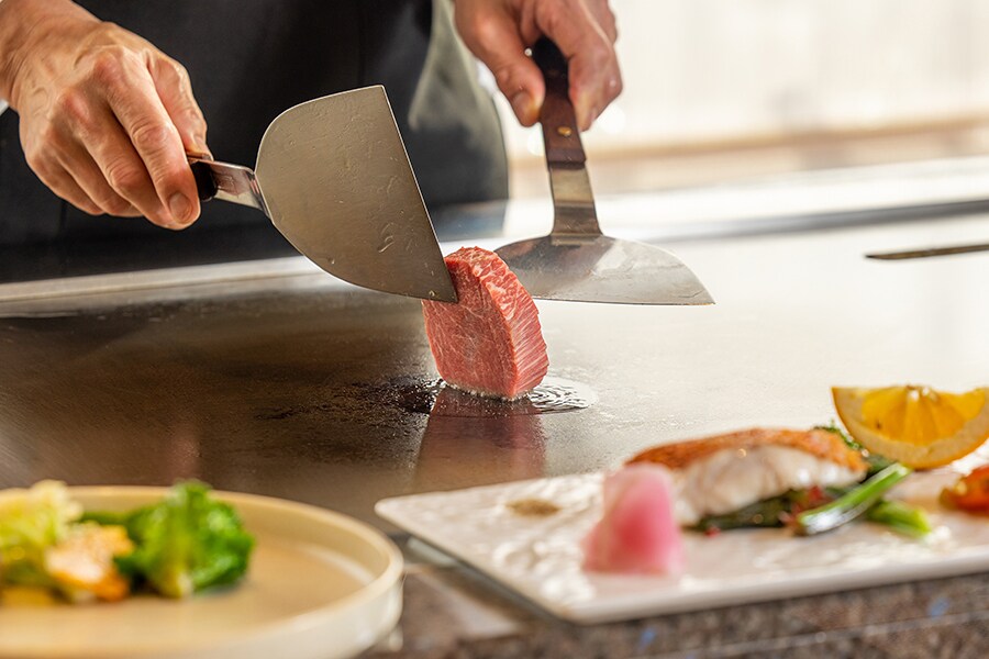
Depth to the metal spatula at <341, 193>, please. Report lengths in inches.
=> I'd say 40.9 in.
